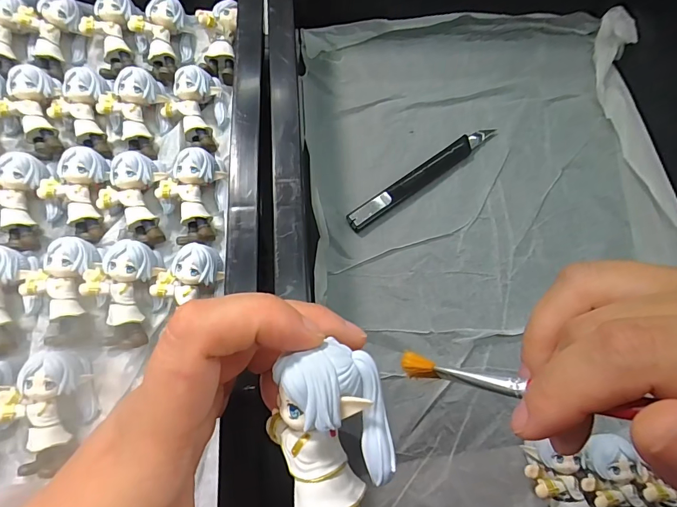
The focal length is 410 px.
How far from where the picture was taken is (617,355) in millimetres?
94

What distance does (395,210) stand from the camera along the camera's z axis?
309 mm

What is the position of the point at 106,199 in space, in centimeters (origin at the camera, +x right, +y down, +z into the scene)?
(-14.5, -3.4, 25.6)

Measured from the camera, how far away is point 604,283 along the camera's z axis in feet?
0.401

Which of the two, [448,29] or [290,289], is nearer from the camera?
[290,289]

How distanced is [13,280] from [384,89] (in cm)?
29.4

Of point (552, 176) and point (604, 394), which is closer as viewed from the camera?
point (604, 394)

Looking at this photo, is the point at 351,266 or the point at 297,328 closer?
the point at 297,328

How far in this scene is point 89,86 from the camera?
27.6 centimetres

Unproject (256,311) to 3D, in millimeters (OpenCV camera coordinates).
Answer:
(-22, 16, 110)

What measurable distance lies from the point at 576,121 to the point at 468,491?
0.296m

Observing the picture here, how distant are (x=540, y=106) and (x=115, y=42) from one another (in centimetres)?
33.5

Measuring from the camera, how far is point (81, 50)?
1.022ft

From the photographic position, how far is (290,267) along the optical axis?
0.203 m

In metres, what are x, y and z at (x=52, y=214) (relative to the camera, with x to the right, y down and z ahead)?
(-0.190, -0.026, 0.270)

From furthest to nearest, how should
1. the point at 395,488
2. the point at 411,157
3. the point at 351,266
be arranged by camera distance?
the point at 411,157 → the point at 351,266 → the point at 395,488

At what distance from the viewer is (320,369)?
0.377ft

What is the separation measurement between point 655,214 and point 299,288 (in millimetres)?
284

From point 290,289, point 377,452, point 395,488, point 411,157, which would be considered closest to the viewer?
point 377,452

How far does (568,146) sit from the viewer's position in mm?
331

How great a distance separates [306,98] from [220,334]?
0.269 m

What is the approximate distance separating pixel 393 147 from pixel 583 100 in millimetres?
169

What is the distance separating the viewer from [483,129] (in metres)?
0.336
